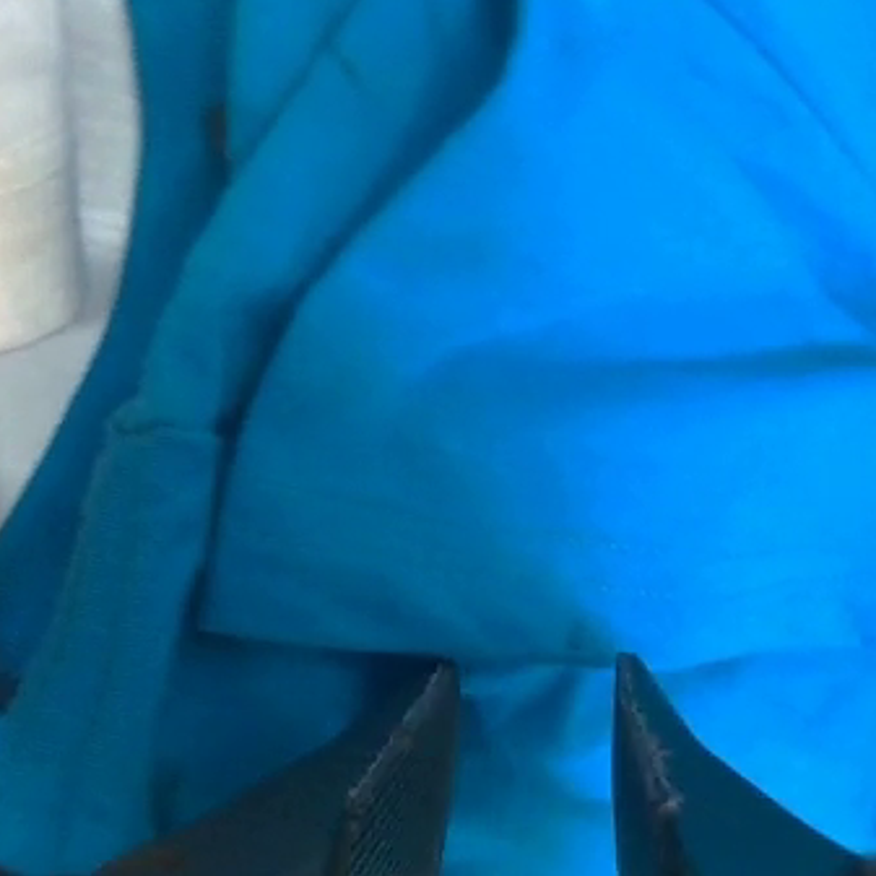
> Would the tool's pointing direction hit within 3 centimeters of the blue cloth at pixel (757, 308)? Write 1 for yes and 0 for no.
0
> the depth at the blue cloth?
16.8 centimeters
